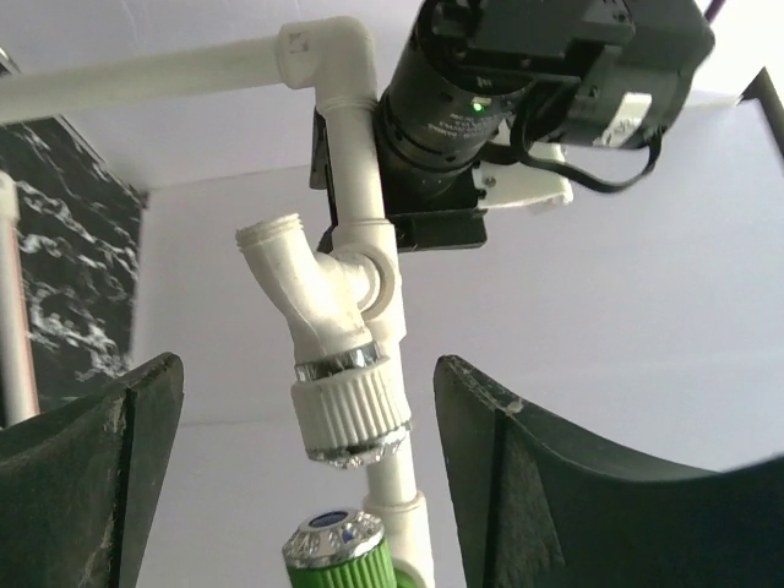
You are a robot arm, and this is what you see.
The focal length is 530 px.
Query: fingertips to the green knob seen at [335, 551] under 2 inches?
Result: no
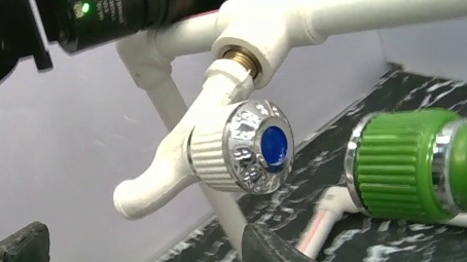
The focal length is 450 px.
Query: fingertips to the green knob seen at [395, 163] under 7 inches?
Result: yes
